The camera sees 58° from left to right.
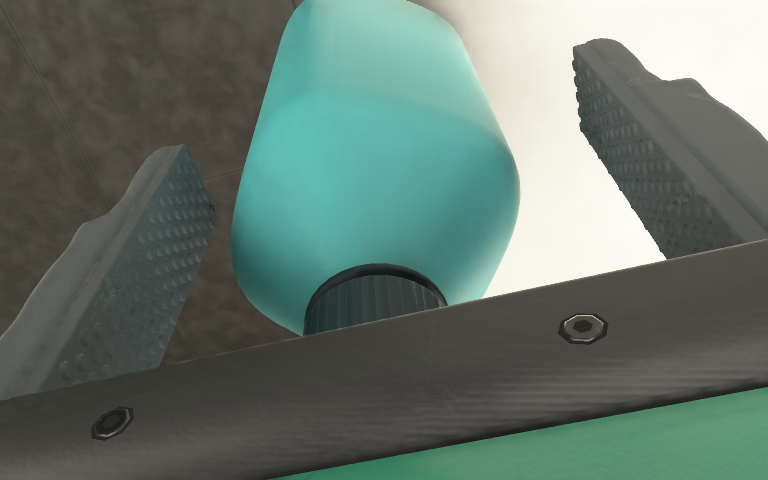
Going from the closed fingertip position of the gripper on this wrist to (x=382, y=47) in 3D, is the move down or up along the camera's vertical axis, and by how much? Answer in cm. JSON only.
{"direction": "up", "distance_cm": 2.1}

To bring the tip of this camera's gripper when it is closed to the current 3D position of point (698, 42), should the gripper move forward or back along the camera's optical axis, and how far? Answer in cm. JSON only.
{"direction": "forward", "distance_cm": 5.6}

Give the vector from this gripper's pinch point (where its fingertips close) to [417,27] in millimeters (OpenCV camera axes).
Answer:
(10, -34, 16)

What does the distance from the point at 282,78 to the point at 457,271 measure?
0.07 meters

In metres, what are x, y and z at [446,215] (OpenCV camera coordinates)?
(0.012, -0.005, 0.136)

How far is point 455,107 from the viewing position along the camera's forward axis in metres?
0.15

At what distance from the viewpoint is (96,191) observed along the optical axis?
129.1 cm

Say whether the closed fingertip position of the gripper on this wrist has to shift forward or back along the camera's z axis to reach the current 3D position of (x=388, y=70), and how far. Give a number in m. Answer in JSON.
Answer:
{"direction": "back", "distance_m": 0.025}

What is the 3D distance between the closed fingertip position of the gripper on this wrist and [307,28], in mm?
37

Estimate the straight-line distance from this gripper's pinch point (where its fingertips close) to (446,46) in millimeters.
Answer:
34

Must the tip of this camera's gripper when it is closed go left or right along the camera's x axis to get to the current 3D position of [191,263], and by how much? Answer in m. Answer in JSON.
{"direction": "left", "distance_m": 0.047}

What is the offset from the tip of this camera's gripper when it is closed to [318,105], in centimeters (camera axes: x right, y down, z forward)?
(-1.3, 0.0, -4.3)

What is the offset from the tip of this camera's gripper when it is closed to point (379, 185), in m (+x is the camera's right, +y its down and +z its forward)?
(-0.001, 0.017, -0.050)

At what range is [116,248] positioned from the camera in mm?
139

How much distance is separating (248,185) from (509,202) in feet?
0.18

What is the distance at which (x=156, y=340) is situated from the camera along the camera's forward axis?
144mm

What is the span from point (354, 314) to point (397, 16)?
118mm

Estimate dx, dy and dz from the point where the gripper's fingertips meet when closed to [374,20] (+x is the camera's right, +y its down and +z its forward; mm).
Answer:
(-2, -33, 8)

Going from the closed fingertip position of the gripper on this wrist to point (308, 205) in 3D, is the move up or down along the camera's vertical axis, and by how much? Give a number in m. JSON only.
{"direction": "down", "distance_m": 0.021}

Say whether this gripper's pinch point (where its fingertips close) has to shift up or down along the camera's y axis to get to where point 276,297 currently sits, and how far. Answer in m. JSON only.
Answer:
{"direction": "down", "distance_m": 0.039}
